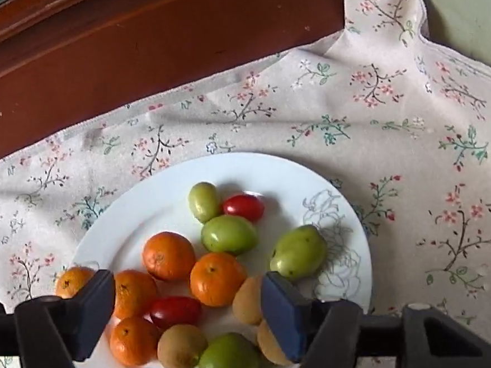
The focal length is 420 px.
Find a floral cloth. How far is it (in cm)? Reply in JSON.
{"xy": [472, 164], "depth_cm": 24.1}
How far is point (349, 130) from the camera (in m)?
0.290
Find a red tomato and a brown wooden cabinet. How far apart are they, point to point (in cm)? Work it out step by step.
Red tomato: at (175, 310), depth ≈ 23.2 cm
Brown wooden cabinet: at (136, 13), depth ≈ 33.3 cm
Gap in the image plane ≈ 22.1 cm
Depth gap = 33.3 − 23.2 = 10.1 cm
Distance = √(gap in the image plane² + depth gap²) = √(22.1² + 10.1²) = 24.3 cm
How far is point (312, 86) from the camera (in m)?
0.343
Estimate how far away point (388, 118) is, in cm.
29.6
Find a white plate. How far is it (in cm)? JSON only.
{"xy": [125, 231], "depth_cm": 30.4}
